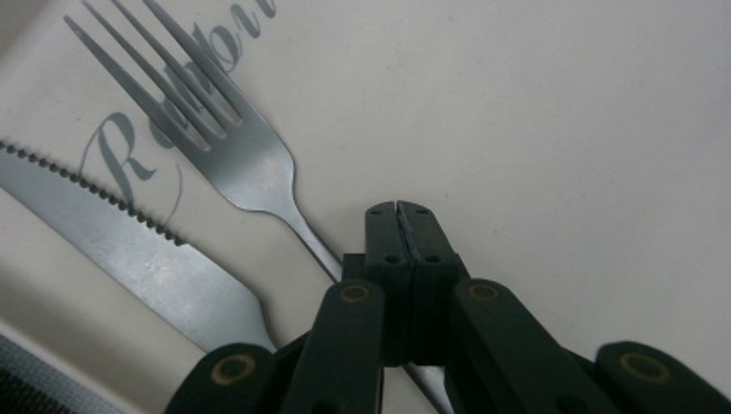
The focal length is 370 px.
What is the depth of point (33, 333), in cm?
9.7
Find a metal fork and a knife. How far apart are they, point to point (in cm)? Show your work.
Metal fork: pixel (245, 161), depth ≈ 11.0 cm
Knife: pixel (204, 302), depth ≈ 10.7 cm
Offset across the image ≈ 4.2 cm
Depth offset = 11.0 - 10.7 = 0.3 cm
Total distance = sqrt(offset across the image^2 + depth offset^2) = sqrt(4.2^2 + 0.3^2) = 4.2 cm
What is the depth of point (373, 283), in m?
0.07
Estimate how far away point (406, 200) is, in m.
0.11
